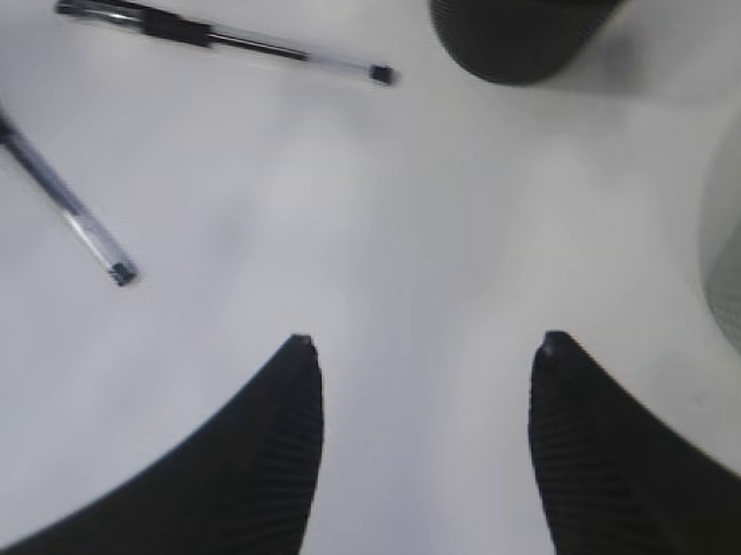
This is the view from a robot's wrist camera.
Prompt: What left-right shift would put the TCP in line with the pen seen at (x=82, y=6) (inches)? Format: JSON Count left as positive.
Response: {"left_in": 5.9}

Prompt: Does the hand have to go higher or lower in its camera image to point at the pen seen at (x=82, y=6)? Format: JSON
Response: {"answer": "up"}

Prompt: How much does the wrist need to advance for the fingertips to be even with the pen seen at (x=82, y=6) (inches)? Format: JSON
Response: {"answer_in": 8.4}

